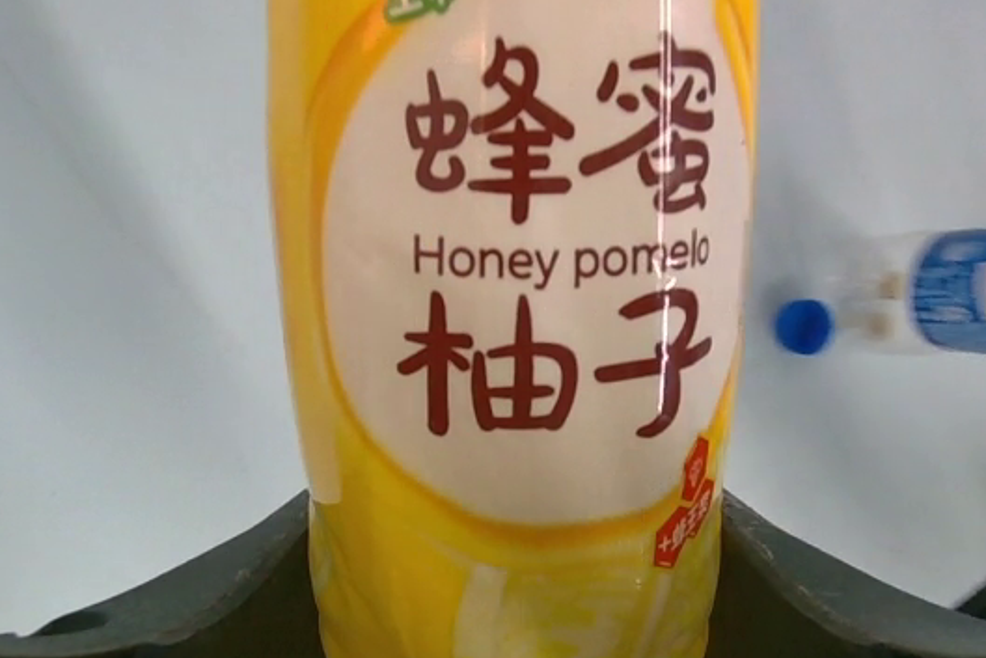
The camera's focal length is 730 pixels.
Question: Which arrow key, left or right, moves a cursor on this image from the bottle at (511, 122) toward the blue cap at (806, 323)?
Answer: Right.

Question: Is pulling the blue cap at (806, 323) to the left in the photo a way to move it away from the bottle at (511, 122)?
Answer: No.

Question: If someone wrongly assumed the bottle at (511, 122) and the blue cap at (806, 323) were equally far from the camera, would they overestimate or underestimate how big the bottle at (511, 122) is compared with the blue cap at (806, 323)?
Answer: Overestimate.

Question: Suppose a depth sensor read the blue cap at (806, 323) as exactly as far away as the bottle at (511, 122), and the reading for the bottle at (511, 122) was accurate. Was the reading for the blue cap at (806, 323) too high or too low?
Answer: Too low.

